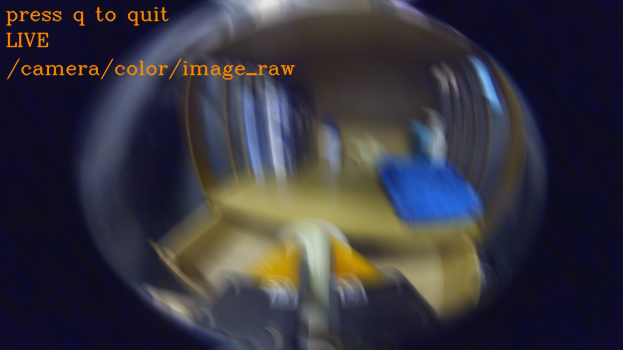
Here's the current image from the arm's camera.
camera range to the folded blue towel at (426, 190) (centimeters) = 21.1
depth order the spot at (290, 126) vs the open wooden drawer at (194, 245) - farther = spot at (290, 126)
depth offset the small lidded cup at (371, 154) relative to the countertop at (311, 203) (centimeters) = 9.6
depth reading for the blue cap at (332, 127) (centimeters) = 39.9
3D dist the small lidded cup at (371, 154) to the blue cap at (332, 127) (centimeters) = 13.0
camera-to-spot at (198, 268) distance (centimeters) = 23.1
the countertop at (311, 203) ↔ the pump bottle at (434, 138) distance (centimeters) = 37.5
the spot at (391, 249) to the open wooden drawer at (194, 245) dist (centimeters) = 41.9
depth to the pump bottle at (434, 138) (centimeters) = 32.2
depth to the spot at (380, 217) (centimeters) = 24.1
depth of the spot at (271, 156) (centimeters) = 41.9
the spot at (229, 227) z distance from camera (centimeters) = 33.5
